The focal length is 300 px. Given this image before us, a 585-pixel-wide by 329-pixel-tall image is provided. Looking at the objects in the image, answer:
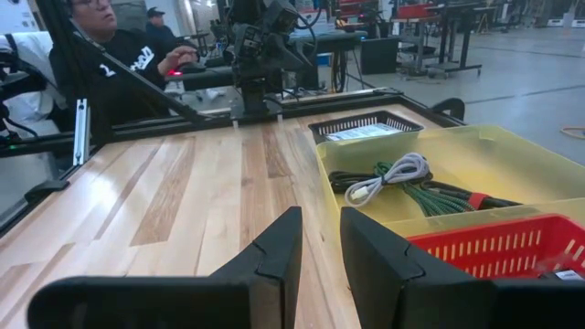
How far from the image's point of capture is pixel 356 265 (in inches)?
3.43

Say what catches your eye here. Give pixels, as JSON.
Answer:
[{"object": "green cable", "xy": [437, 197]}]

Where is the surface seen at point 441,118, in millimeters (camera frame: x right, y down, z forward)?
(294, -94, 588)

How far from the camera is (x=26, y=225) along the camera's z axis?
1.361ft

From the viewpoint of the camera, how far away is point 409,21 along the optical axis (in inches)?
160.02

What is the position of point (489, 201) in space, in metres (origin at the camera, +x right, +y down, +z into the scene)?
(0.211, 0.039, 0.317)

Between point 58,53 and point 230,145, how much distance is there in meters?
0.40

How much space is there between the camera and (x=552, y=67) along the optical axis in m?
3.72

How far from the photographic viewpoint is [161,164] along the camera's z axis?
0.56 metres

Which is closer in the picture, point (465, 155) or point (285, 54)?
point (465, 155)

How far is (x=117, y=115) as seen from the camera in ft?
2.42

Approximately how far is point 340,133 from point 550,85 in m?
4.00

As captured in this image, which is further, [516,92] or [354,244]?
[516,92]

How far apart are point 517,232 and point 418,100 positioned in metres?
0.52

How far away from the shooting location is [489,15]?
4.31 metres

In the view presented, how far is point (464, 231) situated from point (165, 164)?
1.617ft

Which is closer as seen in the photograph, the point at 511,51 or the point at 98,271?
the point at 98,271

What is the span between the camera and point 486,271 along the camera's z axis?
0.839 feet
